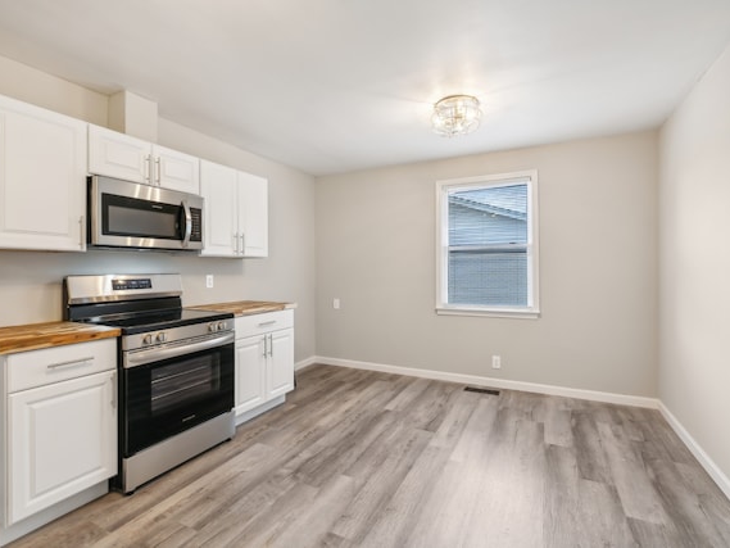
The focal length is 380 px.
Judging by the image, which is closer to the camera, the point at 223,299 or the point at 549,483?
the point at 549,483

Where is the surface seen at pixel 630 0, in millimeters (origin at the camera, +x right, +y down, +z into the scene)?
(1245, -1280, 1769)

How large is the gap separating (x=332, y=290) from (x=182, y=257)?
2115 mm

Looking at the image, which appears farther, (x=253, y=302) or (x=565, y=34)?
(x=253, y=302)

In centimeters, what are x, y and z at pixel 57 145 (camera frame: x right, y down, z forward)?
(-173, -72, 213)

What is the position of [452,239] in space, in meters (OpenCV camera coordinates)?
(1.01, -0.40, 4.37)

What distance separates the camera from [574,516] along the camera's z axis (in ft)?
6.45

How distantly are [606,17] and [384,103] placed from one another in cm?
144

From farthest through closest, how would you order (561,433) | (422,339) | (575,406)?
(422,339) > (575,406) > (561,433)

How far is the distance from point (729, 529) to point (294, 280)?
161 inches

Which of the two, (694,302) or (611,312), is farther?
(611,312)

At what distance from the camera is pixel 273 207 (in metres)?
4.38

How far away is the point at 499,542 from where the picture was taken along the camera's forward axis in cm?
179

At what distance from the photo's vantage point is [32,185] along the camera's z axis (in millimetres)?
2039

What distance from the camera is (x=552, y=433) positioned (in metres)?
2.95

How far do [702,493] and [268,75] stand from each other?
361 cm

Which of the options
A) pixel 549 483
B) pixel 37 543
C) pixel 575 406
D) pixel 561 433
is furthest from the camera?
pixel 575 406

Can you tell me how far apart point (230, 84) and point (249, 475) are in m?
2.56

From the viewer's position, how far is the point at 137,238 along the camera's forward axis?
8.31 ft

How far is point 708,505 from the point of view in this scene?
2.05m

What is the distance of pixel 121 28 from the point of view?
6.50 feet

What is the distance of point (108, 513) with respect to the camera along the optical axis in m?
1.98

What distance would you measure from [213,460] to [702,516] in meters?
2.83
